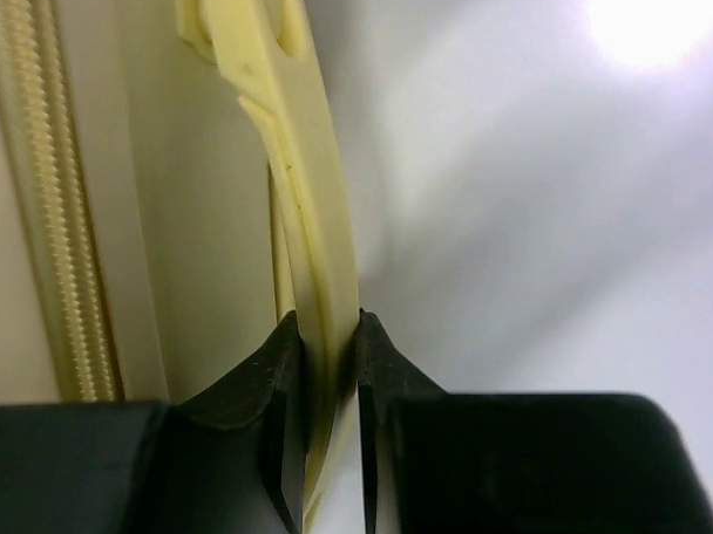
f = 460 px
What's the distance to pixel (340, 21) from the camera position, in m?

roughly 0.167 meters

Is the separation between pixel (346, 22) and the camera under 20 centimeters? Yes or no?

yes

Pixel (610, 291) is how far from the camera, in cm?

roughly 15.6 centimeters

